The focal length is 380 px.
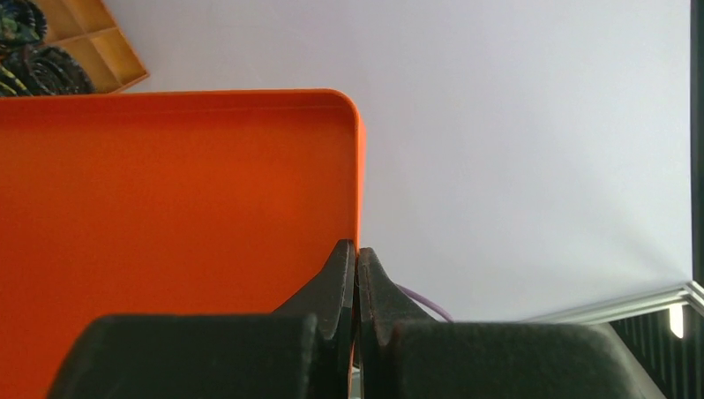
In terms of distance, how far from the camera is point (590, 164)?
70.6 cm

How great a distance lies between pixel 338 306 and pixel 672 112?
83.3 cm

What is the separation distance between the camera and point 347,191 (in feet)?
0.525

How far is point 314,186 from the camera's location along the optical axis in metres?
0.163

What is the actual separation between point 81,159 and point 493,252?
75.8 cm

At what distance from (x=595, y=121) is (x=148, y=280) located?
2.471ft

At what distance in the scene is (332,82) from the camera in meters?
0.677

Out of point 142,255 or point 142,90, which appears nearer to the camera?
point 142,255

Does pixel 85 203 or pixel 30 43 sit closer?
pixel 85 203

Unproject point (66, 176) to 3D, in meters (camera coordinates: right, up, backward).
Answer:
(-0.132, 0.011, -0.176)

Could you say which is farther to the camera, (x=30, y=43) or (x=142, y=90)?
(x=142, y=90)

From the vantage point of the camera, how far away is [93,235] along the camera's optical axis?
17.0 cm

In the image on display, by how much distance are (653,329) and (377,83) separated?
3963 millimetres

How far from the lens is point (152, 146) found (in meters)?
0.173

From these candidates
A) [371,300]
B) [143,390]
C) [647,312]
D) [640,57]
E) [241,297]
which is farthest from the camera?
[647,312]

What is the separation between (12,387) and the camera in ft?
0.532

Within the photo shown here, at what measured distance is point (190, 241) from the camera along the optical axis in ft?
0.542

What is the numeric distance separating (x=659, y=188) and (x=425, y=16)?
556 mm

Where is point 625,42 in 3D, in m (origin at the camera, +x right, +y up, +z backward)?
(0.455, 0.261, -0.621)

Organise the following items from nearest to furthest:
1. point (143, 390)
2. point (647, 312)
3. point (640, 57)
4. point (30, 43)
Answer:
point (143, 390) → point (30, 43) → point (640, 57) → point (647, 312)

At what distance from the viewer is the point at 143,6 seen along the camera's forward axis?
64.0 cm

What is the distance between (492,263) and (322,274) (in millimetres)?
773

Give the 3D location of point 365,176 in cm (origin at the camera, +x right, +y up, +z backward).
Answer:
(2.7, 4.4, -74.4)
